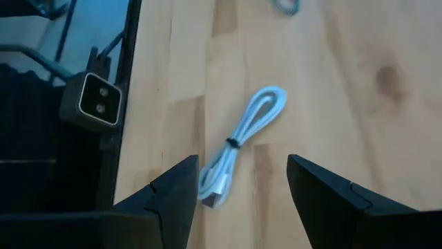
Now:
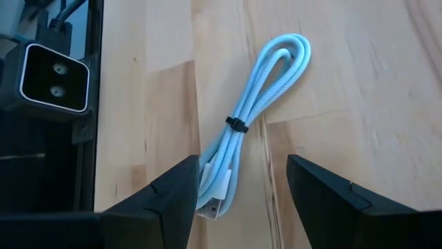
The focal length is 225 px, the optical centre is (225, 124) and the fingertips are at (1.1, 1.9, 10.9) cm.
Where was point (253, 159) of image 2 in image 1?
[242, 168]
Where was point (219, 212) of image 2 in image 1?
[217, 203]
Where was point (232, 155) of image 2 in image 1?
[228, 164]
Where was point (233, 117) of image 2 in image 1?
[232, 138]
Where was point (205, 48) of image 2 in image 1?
[213, 88]
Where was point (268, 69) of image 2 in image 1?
[257, 108]
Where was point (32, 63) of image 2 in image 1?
[87, 86]
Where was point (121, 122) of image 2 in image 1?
[143, 136]
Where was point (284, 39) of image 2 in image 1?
[268, 90]
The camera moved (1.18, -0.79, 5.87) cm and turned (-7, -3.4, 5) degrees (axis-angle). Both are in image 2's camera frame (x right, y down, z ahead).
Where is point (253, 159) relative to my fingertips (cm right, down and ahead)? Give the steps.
In image 1: (242, 168)
Lens distortion: small
Without the rotation = (242, 168) rotated by (7, 3.4, -5) degrees = (258, 138)
Parallax in y = 138 - 159 = -21 px
Pixels from centre = 138 - 124 = 14 px
Depth = (focal length * move down - pixels from centre * move ahead) / parallax = (225 * (-0.79) - 14 * 5.87) / (-21) = (-177.75 - 82.18) / (-21) = -259.93 / (-21) = 12.4 cm
Right of the camera = (x - centre x) * depth / focal length = (253 - 225) * 12.4 / 225 = 1.5 cm
Down from the camera = (y - centre y) * depth / focal length = (159 - 124) * 12.4 / 225 = 1.9 cm
From the fingertips = (right, down, depth) - fingertips = (1.5, 1.9, 12.4) - (1.1, 1.9, 10.9) = (0.4, 0.0, 1.5) cm
If I closed now, would that point be between the fingertips? maybe
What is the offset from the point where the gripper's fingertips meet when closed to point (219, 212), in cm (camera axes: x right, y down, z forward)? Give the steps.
In image 1: (217, 203)
Lens distortion: small
Without the rotation = (217, 203) rotated by (7, 3.4, -5) degrees = (236, 173)
Parallax in y = 173 - 212 = -39 px
Pixels from centre = 173 - 124 = 49 px
Depth = (focal length * move down - pixels from centre * move ahead) / parallax = (225 * (-0.79) - 49 * 5.87) / (-39) = (-177.75 - 287.63) / (-39) = -465.38 / (-39) = 11.9 cm
Right of the camera = (x - centre x) * depth / focal length = (219 - 225) * 11.9 / 225 = -0.3 cm
Down from the camera = (y - centre y) * depth / focal length = (212 - 124) * 11.9 / 225 = 4.7 cm
From the fingertips = (right, down, depth) - fingertips = (-0.3, 4.7, 11.9) - (1.1, 1.9, 10.9) = (-1.4, 2.8, 1.0) cm
If I closed now, would that point be between the fingertips? no
